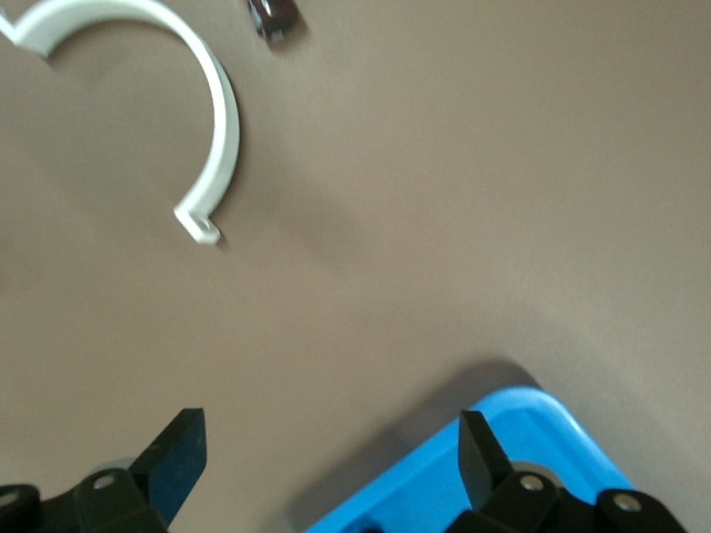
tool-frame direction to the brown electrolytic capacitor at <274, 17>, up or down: up
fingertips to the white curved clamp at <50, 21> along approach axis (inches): 5.3
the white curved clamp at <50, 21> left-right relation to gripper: left
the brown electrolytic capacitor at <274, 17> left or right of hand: left
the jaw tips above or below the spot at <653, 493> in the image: above
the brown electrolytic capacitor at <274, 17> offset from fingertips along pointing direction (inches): 4.6
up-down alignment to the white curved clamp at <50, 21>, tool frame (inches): up 8.4
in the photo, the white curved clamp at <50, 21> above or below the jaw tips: above
